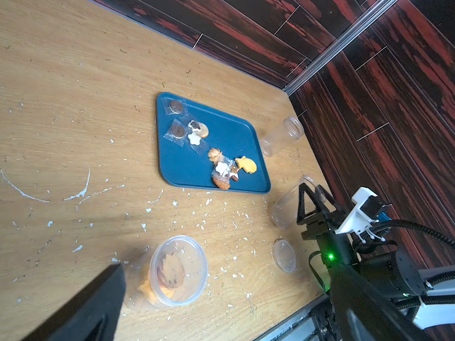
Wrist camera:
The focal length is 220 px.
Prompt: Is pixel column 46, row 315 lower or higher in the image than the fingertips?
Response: lower

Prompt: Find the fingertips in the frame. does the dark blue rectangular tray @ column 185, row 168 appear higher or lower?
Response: higher

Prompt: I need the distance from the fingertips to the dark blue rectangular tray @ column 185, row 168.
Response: 36.0 cm

